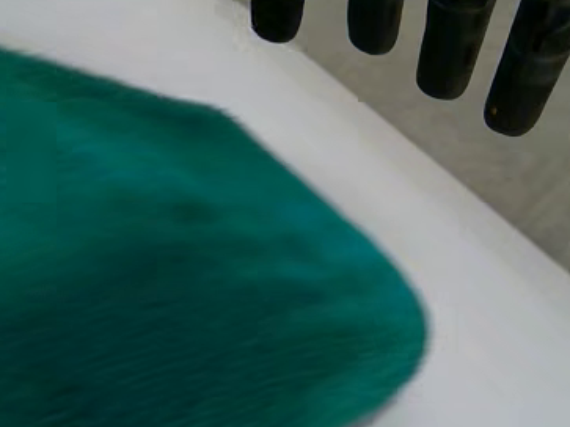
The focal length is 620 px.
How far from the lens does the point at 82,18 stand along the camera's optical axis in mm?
469

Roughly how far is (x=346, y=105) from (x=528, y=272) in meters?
0.29

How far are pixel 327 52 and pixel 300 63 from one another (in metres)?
0.08

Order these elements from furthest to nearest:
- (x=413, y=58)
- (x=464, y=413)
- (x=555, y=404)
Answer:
1. (x=413, y=58)
2. (x=555, y=404)
3. (x=464, y=413)

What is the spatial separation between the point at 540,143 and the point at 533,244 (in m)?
0.11

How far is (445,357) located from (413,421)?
7.4 centimetres

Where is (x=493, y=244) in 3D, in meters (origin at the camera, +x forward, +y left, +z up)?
(0.589, -0.195, -0.030)

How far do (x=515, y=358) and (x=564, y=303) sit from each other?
20.3cm

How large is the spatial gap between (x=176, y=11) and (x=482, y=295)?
42.5 centimetres

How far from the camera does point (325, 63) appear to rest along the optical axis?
2.854 ft

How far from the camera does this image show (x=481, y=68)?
0.74 meters

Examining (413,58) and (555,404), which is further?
(413,58)

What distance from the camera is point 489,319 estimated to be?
41.2cm

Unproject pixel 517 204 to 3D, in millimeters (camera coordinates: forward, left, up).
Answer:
(716, -262, 8)

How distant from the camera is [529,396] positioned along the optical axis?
0.35 metres

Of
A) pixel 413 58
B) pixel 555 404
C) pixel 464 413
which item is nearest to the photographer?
pixel 464 413

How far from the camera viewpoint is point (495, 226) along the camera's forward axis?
66.2cm

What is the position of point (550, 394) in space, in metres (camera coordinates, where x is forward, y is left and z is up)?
(0.364, -0.157, -0.107)

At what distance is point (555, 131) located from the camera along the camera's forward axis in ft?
2.28

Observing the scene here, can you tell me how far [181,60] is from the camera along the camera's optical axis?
519 millimetres

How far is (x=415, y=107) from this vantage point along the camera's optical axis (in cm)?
79.2

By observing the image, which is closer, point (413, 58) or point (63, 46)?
point (63, 46)
